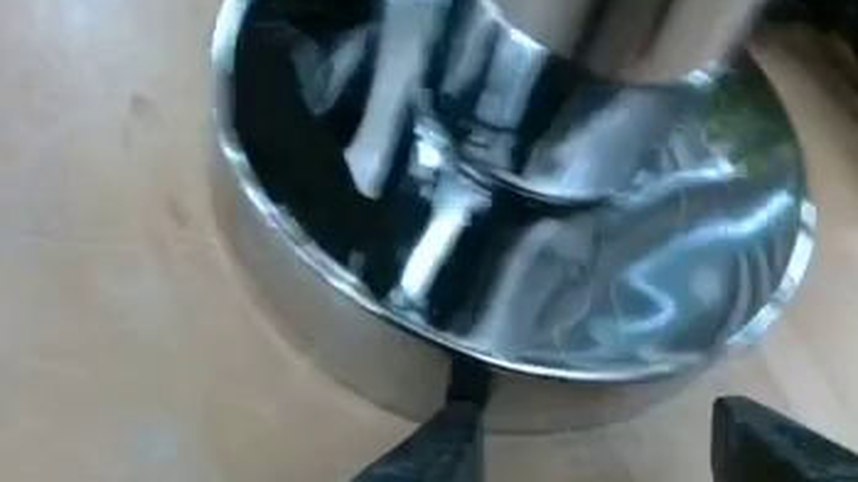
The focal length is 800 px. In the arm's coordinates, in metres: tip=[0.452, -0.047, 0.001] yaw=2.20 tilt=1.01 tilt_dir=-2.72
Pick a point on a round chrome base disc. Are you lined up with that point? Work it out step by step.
Round chrome base disc: at (598, 298)
Spot straight below the gripper: (587, 470)
Gap right in the image ≈ -0.003 m
Gap up in the image ≈ 0.017 m
Image right, in the arm's axes = (cos(yaw), sin(yaw)) = (cos(2.20), sin(2.20)) = (-0.589, 0.808)
Image up, in the arm's axes = (-sin(yaw), cos(yaw)) = (-0.808, -0.589)
Move = gap right * image right + gap up * image up = -0.003 * (-0.589, 0.808) + 0.017 * (-0.808, -0.589) = (-0.012, -0.012) m
Target = tip + move = (0.452, -0.047) + (-0.012, -0.012) = (0.440, -0.059) m
Distance to move = sqrt((-0.012)^2 + (-0.012)^2) = 0.017 m
Lined up (within 0.02 m)? 0.017 < 0.02, so yes
